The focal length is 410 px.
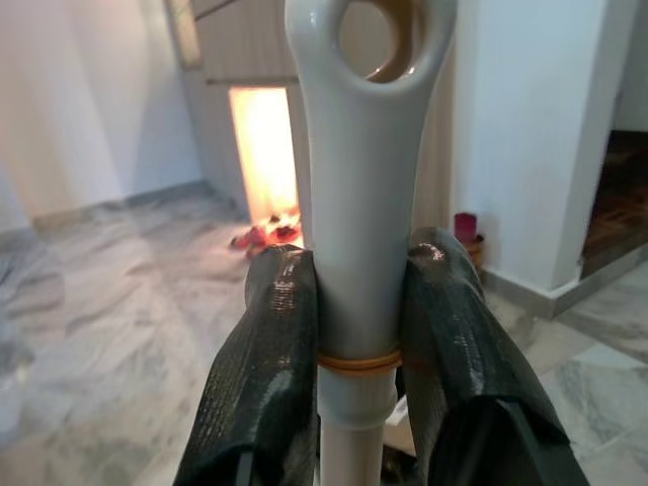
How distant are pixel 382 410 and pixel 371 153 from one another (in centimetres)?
6.8

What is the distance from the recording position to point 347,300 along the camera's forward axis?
8.0 centimetres

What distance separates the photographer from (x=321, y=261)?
80 millimetres

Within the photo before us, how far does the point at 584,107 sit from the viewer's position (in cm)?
101.7

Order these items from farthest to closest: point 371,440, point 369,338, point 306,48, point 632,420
point 632,420, point 371,440, point 369,338, point 306,48

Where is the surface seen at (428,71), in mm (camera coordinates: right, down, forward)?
(17, -28, 68)

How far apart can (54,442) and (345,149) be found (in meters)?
1.258

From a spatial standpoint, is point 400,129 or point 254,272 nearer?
point 400,129

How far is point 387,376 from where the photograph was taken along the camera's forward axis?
98mm

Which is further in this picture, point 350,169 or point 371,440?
point 371,440

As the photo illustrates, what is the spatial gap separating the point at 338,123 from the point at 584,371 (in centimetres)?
127.2

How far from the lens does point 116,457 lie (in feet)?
3.138

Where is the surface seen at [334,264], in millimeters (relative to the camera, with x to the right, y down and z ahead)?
(1, 4, 79)

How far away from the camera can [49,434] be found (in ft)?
3.357

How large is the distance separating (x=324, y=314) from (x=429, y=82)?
0.046 meters

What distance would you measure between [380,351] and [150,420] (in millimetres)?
1145

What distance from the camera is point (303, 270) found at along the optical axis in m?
0.077

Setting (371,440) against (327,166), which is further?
(371,440)

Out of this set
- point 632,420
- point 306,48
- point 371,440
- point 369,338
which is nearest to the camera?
point 306,48

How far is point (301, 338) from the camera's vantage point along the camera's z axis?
6.4cm

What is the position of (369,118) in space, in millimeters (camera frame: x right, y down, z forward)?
(7, -20, 67)

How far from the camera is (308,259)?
0.085 metres

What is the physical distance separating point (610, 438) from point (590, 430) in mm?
37
